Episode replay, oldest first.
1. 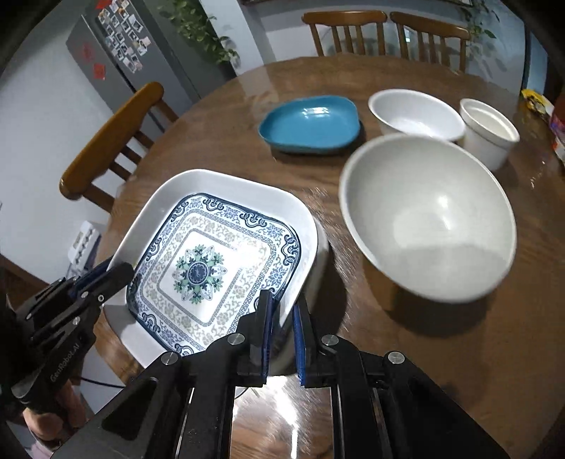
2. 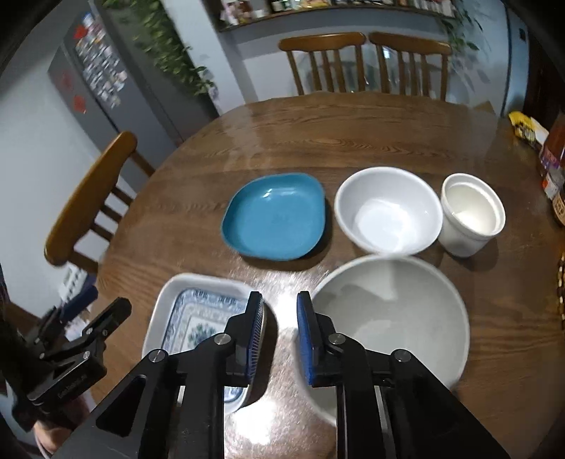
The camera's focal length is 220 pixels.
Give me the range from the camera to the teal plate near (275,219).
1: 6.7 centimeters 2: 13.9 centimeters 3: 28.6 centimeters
3
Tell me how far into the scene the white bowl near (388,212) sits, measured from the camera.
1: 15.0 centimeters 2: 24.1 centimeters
2
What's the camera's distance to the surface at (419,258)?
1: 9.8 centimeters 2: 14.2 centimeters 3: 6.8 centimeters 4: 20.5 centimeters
4
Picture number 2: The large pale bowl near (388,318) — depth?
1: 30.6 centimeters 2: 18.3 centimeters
2
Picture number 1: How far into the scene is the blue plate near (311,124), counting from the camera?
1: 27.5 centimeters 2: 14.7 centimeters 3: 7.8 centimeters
1
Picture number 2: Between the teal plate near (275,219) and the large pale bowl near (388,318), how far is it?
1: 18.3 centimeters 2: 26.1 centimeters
1
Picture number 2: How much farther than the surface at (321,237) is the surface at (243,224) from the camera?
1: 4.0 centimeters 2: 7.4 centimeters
1
